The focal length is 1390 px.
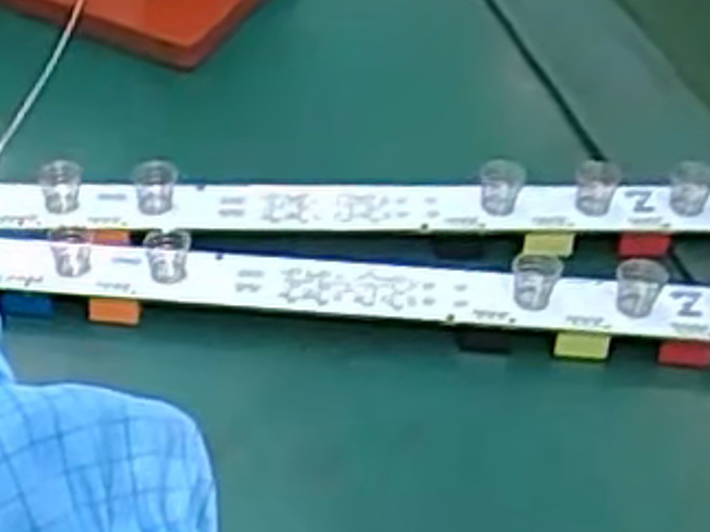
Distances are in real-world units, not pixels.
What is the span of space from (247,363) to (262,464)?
0.027 m

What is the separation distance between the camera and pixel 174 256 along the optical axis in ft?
1.171

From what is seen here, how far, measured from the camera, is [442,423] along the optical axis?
1.092ft

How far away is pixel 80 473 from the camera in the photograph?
194 millimetres

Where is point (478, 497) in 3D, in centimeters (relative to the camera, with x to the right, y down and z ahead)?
(2.8, 5.3, 32.1)

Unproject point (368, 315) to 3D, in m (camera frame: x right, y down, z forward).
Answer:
(0.003, 0.012, 0.348)

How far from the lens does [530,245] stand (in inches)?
14.50

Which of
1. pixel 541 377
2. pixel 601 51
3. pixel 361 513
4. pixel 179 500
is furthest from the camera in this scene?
pixel 601 51

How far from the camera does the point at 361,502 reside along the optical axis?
0.318m

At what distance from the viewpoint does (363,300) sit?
1.146 feet

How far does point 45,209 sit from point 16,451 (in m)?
0.191

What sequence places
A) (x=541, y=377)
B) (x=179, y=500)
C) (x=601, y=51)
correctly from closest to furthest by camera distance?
(x=179, y=500) < (x=541, y=377) < (x=601, y=51)

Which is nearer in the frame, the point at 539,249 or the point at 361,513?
the point at 361,513

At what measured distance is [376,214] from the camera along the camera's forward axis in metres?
0.372

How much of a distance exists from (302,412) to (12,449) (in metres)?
0.147

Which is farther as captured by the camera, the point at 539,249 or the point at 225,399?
the point at 539,249

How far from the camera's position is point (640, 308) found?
0.351 m

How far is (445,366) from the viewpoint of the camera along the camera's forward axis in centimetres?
34.4

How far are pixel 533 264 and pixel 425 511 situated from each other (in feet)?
0.254

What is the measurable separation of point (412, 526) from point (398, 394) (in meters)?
0.035

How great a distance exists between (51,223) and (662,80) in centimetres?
20.1

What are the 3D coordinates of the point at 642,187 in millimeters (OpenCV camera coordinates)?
(77, -21, 384)

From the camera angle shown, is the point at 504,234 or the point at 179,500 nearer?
the point at 179,500
